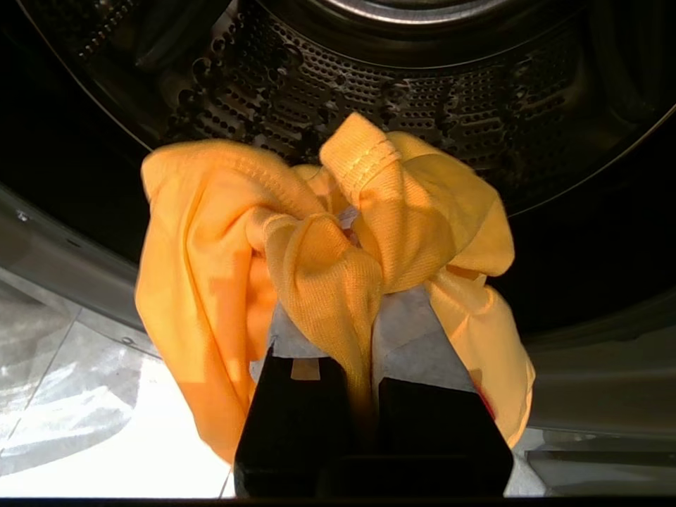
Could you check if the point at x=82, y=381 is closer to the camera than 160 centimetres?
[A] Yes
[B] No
[A]
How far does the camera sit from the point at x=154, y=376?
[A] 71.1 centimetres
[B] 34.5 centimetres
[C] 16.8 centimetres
[A]
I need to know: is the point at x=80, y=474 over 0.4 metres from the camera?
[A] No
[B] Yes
[B]
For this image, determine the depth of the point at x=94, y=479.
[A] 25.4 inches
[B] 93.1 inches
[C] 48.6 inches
[A]
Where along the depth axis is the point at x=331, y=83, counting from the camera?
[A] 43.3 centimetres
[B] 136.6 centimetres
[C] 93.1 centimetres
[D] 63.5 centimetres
[D]
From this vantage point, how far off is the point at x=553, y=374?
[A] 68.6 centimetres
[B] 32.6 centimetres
[B]
